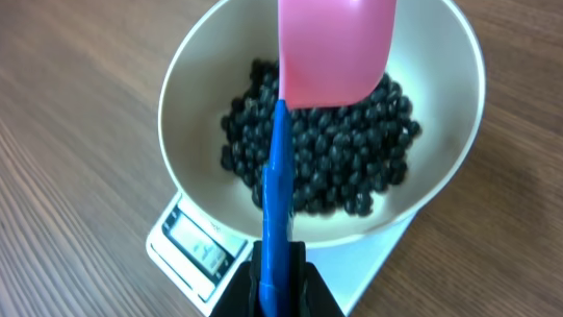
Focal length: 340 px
<question>Not the pixel distance, the real one: how far is the point at (x=415, y=119) from the point at (x=525, y=170)? Answer in inches.</question>
<answer>About 3.4 in.</answer>
<question>Length of the straight line joining the point at (x=434, y=78) and the point at (x=237, y=59)? Answer in inches.</question>
<answer>They're about 5.0 in apart.</answer>
<question>From this vantage point, how far off is the point at (x=474, y=211)? Answer in inches.</question>
<answer>8.8 in.</answer>
<question>Tell me which of the point at (x=434, y=78) and the point at (x=237, y=59) sits nearer to the lens.</question>
<answer>The point at (x=434, y=78) is closer to the camera.</answer>
